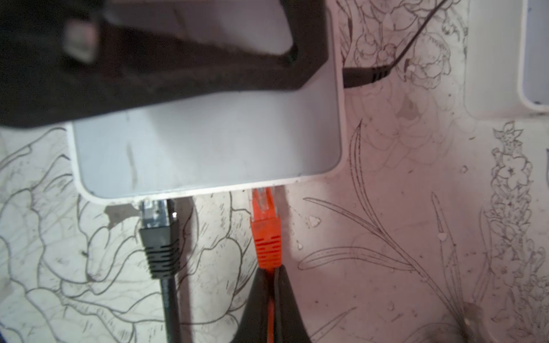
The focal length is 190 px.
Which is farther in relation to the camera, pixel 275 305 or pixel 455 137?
pixel 455 137

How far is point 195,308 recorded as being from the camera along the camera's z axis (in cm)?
9.7

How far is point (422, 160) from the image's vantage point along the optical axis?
10.5 cm

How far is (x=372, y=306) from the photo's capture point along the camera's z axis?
106 mm

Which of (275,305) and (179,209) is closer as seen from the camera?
(275,305)

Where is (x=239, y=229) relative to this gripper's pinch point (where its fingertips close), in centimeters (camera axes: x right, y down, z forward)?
(-1.4, -2.1, 0.3)

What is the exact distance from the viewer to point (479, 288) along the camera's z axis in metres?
0.112

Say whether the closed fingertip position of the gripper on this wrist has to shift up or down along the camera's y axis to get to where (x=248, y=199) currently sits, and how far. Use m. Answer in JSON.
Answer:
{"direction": "up", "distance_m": 0.035}

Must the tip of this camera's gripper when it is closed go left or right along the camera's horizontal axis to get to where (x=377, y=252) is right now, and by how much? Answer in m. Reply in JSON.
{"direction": "right", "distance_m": 0.059}

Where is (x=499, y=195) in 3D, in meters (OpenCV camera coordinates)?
(0.131, 0.016, 0.111)

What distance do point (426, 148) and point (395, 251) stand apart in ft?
0.181

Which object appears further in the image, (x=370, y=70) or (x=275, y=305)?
(x=370, y=70)

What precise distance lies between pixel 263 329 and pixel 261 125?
0.211ft

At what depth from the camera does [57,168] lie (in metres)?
0.089

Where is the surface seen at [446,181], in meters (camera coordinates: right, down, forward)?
(0.098, 0.008, 0.107)

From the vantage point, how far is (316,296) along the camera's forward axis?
4.05 inches

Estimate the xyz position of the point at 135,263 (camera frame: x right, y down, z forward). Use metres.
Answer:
(-0.065, 0.044, 0.094)

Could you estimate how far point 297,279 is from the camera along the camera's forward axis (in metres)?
0.101

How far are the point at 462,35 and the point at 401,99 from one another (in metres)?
0.047

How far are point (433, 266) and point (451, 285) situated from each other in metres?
0.016

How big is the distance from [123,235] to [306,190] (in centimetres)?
9.1

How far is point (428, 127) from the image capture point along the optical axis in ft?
0.344

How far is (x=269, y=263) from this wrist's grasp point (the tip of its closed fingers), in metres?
0.012

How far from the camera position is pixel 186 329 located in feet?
0.319

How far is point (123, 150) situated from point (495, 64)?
0.552 ft
